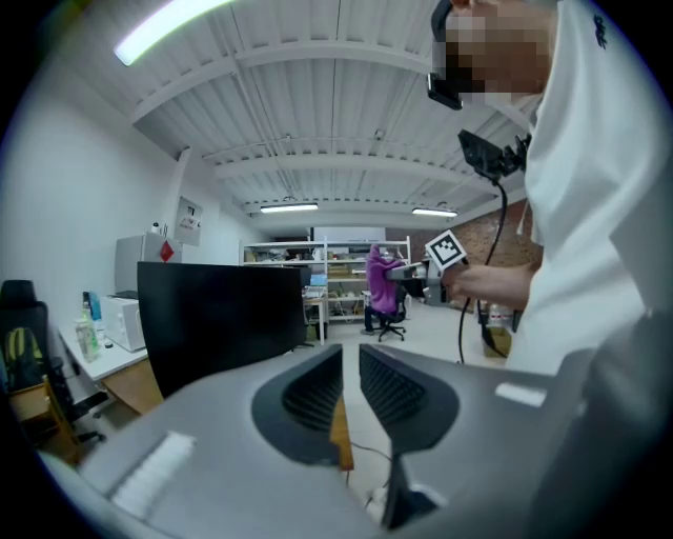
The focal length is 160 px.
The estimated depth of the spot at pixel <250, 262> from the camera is 312 cm.
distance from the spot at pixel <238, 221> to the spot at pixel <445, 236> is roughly 369 cm
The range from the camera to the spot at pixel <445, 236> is 30 cm.
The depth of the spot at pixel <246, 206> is 318 cm.
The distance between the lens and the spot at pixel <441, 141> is 151 cm.
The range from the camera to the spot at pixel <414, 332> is 253 cm.
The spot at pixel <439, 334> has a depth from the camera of 233 cm.
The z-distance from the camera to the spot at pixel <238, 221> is 295 cm.
